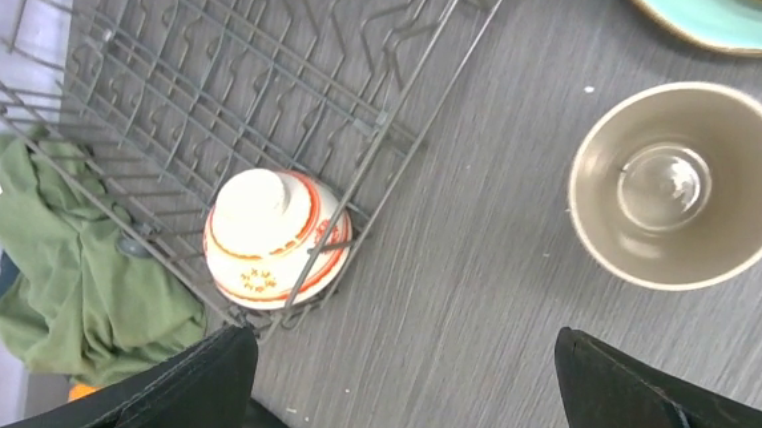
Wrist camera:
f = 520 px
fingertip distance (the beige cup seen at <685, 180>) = 0.261 m
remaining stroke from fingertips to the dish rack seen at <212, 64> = 0.348 m
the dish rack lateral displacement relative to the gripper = 0.171 m left
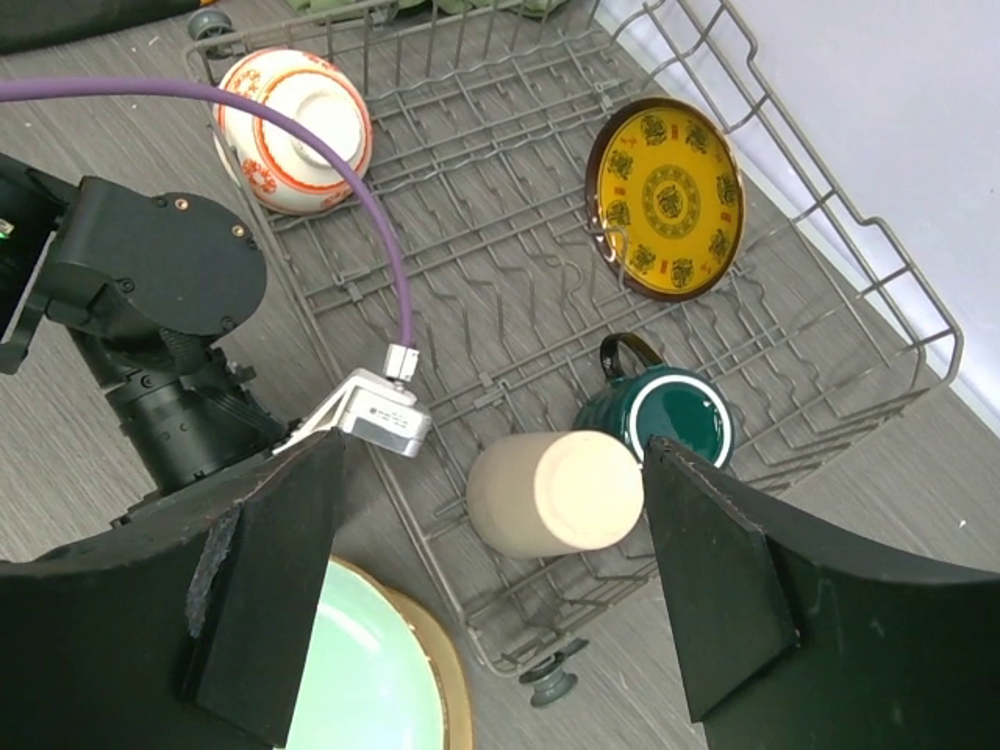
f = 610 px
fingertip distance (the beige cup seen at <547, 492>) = 0.166 m
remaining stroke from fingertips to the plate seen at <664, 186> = 0.323 m
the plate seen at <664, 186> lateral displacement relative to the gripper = 0.124 m right
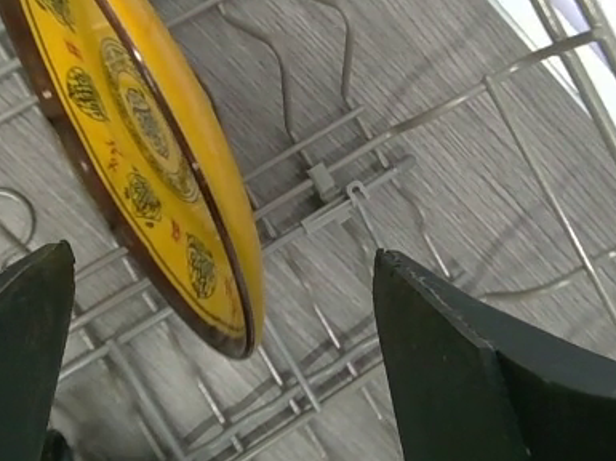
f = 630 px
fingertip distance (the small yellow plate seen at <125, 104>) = 0.073 m
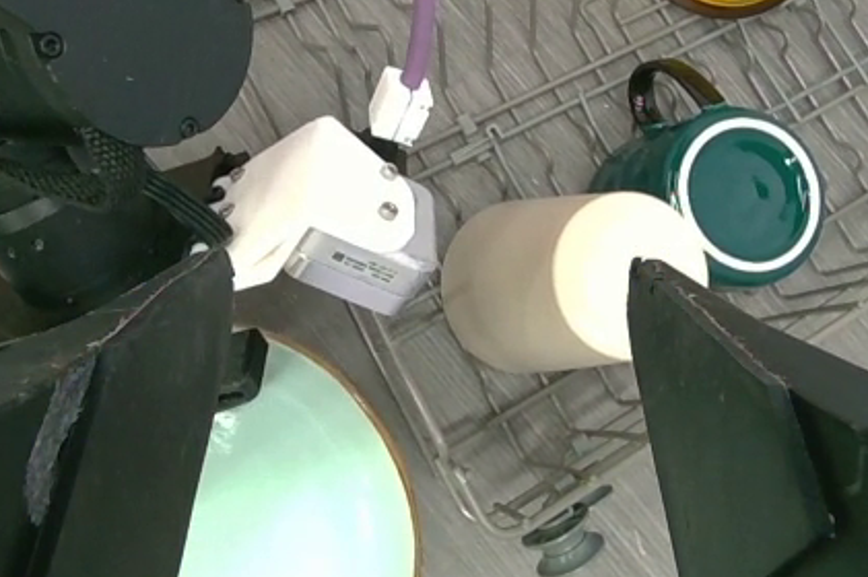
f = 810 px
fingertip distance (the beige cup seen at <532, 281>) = 0.152 m
